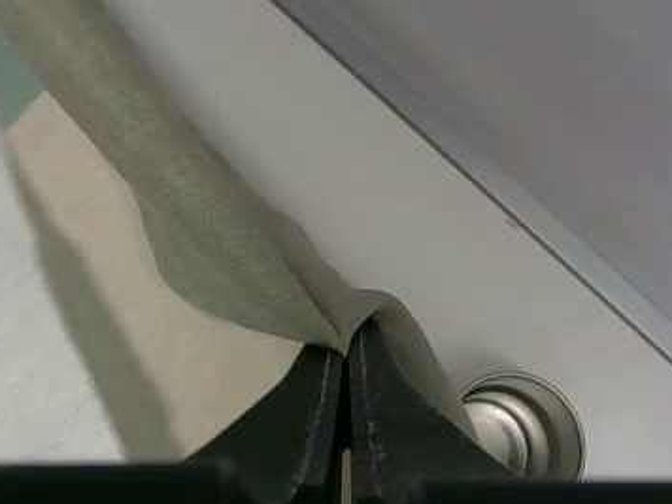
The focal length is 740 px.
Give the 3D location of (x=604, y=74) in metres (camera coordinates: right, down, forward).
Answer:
(0.147, -0.097, 0.397)

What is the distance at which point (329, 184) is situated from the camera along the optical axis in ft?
1.726

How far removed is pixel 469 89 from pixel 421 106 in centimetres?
5.6

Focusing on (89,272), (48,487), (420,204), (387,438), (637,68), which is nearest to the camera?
(48,487)

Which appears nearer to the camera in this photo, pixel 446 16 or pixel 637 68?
pixel 637 68

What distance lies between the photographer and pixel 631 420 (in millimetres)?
484

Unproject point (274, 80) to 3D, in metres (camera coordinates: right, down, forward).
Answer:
(-0.046, -0.128, 0.551)

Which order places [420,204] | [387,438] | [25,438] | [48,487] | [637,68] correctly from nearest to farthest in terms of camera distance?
[48,487] < [387,438] < [637,68] < [25,438] < [420,204]

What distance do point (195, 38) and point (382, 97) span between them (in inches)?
5.83

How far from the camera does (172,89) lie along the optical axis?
0.544 metres

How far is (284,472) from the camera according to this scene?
7.5cm

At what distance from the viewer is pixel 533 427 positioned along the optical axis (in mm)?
422

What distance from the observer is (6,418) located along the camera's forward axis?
0.456 meters

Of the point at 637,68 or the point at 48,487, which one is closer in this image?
the point at 48,487

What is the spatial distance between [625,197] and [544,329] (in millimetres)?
105

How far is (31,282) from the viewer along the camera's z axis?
48.4cm

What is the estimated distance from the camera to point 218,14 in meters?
0.566

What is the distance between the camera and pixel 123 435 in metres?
0.457

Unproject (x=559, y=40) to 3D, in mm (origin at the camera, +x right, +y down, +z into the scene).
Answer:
(125, -118, 406)

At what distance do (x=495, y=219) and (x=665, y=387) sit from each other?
0.162 meters

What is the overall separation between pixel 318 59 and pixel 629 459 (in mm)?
359

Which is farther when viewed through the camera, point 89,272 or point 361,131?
point 361,131

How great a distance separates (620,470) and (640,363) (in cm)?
7.4
